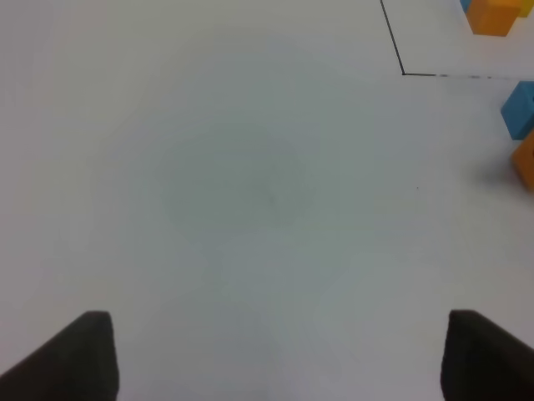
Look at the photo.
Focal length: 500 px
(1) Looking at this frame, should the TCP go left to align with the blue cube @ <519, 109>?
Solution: no
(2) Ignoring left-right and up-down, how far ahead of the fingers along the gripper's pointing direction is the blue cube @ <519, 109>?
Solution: 0.365 meters
